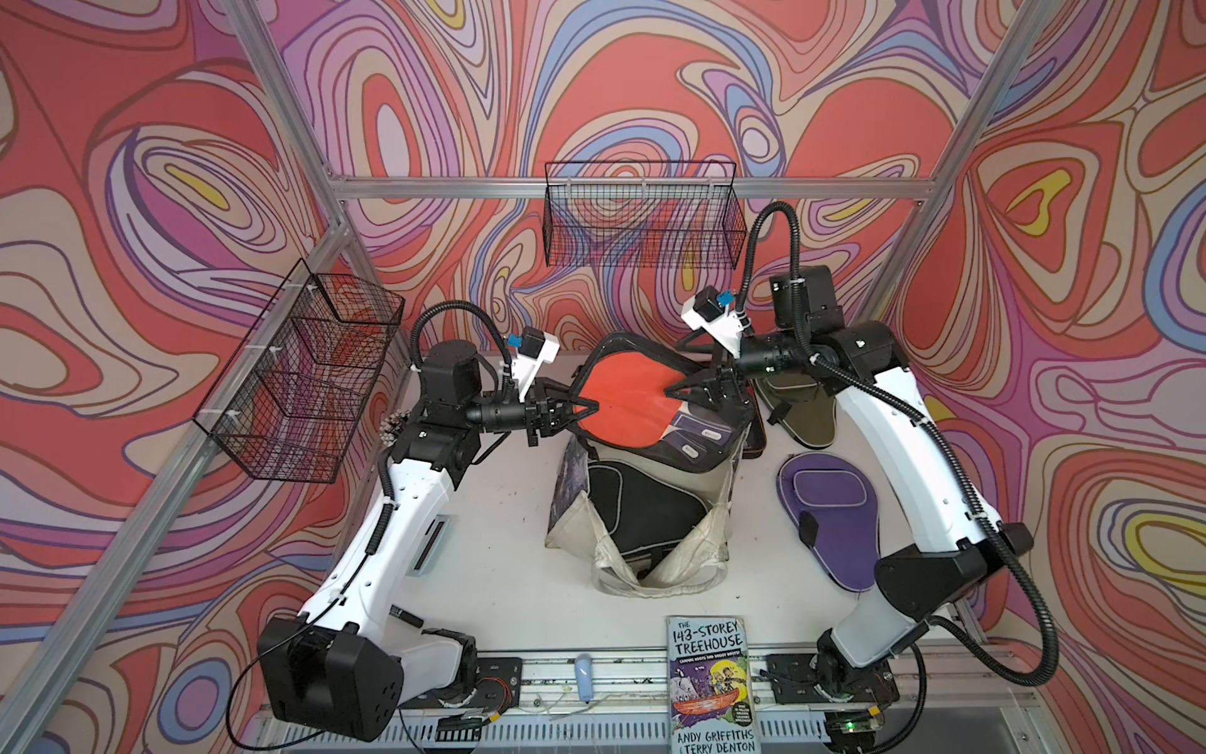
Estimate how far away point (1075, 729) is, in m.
0.681
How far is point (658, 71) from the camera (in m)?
0.788
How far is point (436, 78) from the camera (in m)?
0.787
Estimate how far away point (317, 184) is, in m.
0.875
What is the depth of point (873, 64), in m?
0.775
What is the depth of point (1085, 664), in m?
0.650
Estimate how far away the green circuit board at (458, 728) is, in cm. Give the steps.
Edges: (434, 728), (483, 728)
Physical size: about 7.4 cm
Apparent size = 483 - 434 = 49 px
Focal length: about 460 px
Depth = focal length * physical size / apparent size = 460 * 7.4 / 49 = 69.5 cm
